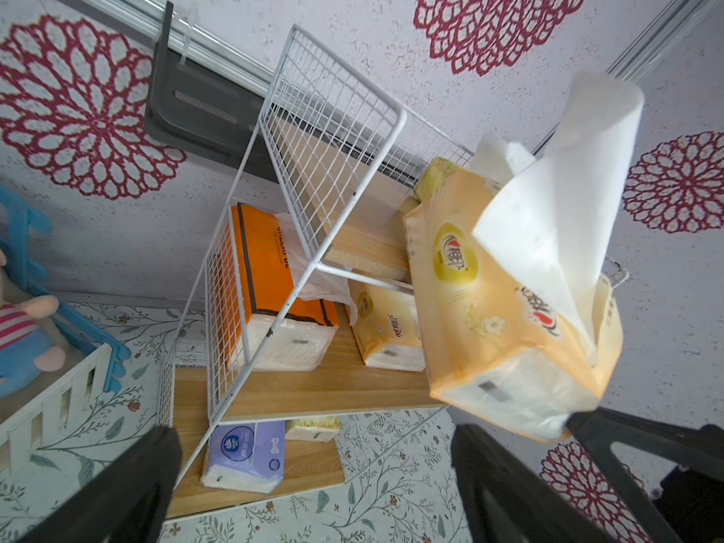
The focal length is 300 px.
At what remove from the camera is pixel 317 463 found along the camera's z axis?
509 mm

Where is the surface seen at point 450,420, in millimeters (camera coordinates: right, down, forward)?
(219, 357, 818)

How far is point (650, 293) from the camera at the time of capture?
24.97 inches

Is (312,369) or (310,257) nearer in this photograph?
(310,257)

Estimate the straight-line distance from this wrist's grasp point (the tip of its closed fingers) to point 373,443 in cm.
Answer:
59.6

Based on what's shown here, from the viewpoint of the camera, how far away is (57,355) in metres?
0.303

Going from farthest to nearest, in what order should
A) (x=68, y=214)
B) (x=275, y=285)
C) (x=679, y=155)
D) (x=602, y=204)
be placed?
(x=679, y=155), (x=68, y=214), (x=275, y=285), (x=602, y=204)

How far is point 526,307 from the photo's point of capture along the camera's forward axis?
148 millimetres

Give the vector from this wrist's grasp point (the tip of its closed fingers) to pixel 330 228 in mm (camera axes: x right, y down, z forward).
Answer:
(-6, -71, 68)

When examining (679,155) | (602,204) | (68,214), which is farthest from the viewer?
(679,155)

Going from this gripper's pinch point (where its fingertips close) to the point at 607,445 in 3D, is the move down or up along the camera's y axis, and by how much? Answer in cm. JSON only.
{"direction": "down", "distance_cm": 3.7}

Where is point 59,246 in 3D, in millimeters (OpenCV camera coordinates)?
(-474, -36, 417)

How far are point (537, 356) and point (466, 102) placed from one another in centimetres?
54.3

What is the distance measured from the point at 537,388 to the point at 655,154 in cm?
71.8

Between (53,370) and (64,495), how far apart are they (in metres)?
0.130

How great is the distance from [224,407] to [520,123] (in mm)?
731

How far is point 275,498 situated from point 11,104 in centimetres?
58.5

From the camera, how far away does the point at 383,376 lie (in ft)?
1.224

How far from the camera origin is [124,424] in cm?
37.9

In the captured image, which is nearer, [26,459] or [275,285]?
[275,285]

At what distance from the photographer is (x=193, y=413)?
0.434m

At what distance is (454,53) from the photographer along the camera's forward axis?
0.493 meters

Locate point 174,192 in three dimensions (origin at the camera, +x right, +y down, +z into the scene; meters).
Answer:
(-0.299, -0.118, 0.449)

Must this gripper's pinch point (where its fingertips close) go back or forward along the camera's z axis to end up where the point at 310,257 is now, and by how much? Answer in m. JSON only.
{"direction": "forward", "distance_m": 0.065}

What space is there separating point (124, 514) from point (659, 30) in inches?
36.89

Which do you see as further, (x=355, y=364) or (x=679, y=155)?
(x=679, y=155)

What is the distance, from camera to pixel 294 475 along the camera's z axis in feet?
1.549
